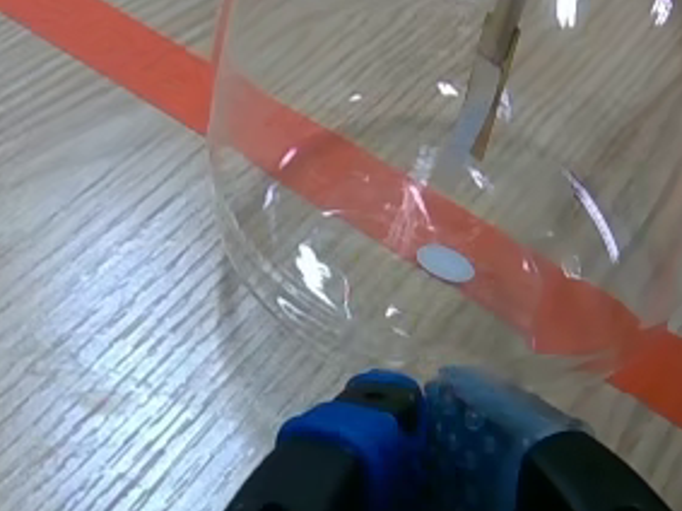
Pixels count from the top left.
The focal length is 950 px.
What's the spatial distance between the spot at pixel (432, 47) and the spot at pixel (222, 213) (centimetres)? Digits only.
7.7
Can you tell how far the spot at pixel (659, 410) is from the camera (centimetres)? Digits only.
17.7
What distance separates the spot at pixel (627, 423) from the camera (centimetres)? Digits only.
17.5
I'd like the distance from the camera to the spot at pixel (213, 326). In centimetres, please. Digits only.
17.9
